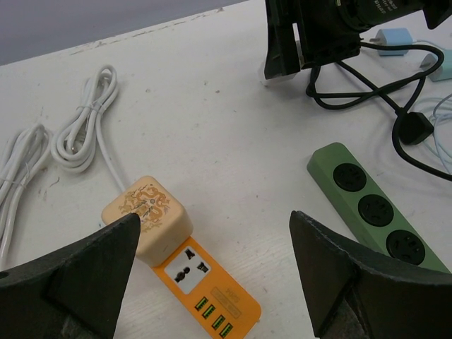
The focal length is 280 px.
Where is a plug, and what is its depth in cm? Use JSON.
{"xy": [167, 226], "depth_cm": 22.6}
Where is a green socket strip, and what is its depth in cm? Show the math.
Position in the image: (377, 224)
Endpoints: (354, 235), (392, 203)
Size in the image = sqrt((392 - 354)^2 + (235 - 203)^2) = 50 px
Real size ≈ 5.3 cm
Distance = focal length * real size / size in the image = 280 * 5.3 / 50 = 29.7 cm
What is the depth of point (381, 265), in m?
0.077
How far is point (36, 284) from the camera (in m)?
0.066
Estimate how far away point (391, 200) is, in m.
0.331
